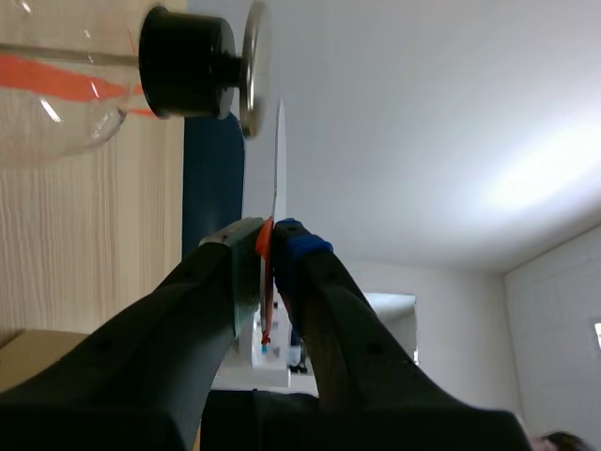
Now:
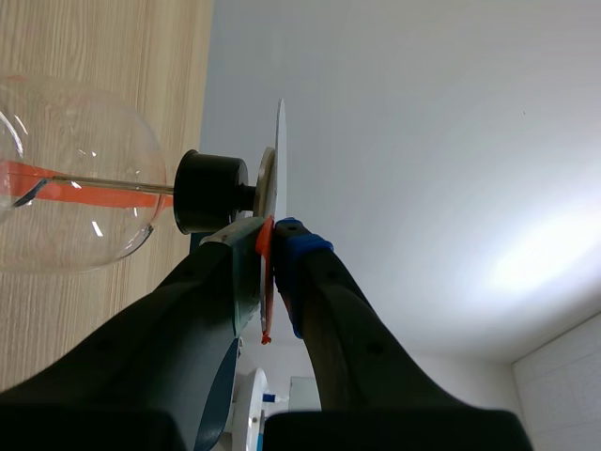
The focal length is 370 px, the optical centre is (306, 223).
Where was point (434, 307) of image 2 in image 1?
[433, 222]
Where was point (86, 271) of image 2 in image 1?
[66, 175]
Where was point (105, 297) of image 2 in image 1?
[92, 204]
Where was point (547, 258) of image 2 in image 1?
[552, 174]
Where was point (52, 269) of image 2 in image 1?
[24, 171]
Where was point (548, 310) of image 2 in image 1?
[545, 226]
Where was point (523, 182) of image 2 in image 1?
[540, 91]
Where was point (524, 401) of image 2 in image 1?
[510, 309]
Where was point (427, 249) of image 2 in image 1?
[431, 163]
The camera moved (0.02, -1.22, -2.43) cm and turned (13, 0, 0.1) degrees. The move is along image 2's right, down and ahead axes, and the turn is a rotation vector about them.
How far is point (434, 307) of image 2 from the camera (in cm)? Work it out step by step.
Same point in image 1: (433, 222)
Lens distortion: small
With the camera's turn undone = (433, 222) rotated by (-13, 0, -0.1) degrees = (436, 307)
Parallax in x = 436 - 434 = 2 px, too small to triangulate
Depth by eye ≈ 207.0 cm
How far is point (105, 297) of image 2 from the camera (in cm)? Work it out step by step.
Same point in image 1: (92, 204)
Lens distortion: small
With the camera's turn undone = (92, 204) rotated by (-13, 0, -0.1) degrees = (89, 289)
Parallax in x = 89 - 105 = -16 px
Pixels from centre = 89 - 306 = -217 px
Depth = (focal length · move right - pixels from centre · move ahead) / parallax = (370 · 0.02 - (-217) · (-2.43)) / (-16) = (7.4 - 527.31) / (-16) = -519.91 / (-16) = 32.5 cm
